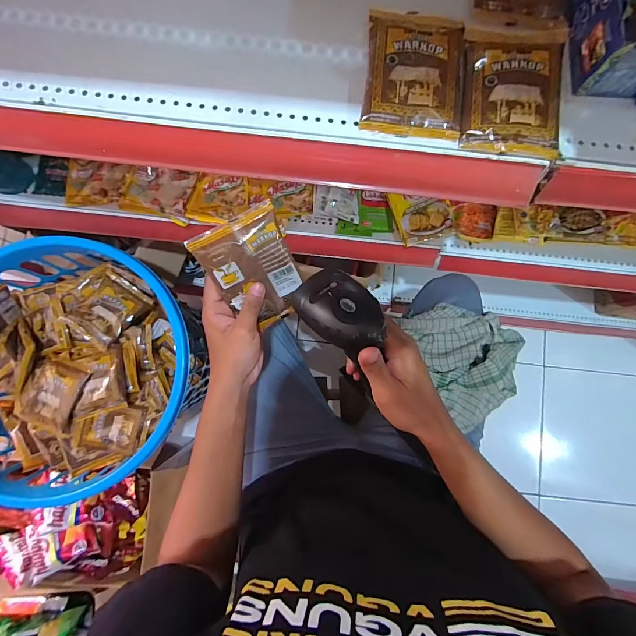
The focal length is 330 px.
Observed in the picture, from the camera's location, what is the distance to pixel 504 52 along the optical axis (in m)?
0.318

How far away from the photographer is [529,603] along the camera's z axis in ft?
0.831

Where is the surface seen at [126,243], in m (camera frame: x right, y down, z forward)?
(-0.481, -0.186, 0.831)

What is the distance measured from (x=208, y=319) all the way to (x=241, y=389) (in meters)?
0.087

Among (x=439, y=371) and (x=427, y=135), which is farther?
(x=439, y=371)

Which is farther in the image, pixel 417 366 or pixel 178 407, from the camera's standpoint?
pixel 178 407

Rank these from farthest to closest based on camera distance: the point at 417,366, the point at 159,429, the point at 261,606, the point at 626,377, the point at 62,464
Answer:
the point at 626,377 → the point at 62,464 → the point at 159,429 → the point at 417,366 → the point at 261,606

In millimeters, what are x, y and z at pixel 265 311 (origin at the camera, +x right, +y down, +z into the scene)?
(-60, -8, 385)

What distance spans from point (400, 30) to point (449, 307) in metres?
0.378

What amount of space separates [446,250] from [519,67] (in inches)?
13.24

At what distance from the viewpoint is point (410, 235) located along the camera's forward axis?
1.888 ft

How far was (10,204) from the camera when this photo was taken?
602mm

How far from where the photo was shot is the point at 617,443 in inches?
43.47

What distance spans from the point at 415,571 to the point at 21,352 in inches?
28.00

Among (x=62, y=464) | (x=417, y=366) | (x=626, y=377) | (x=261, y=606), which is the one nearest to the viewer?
(x=261, y=606)

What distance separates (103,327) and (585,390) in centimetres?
145.4

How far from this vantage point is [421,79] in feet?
1.021

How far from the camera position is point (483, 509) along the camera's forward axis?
32.2 centimetres

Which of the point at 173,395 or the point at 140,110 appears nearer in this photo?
the point at 140,110

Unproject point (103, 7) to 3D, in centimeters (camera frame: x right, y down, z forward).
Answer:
(-27.7, -40.2, 42.8)

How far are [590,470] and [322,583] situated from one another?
1.371 m

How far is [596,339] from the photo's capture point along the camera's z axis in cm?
112.8

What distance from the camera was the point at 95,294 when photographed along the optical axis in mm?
619
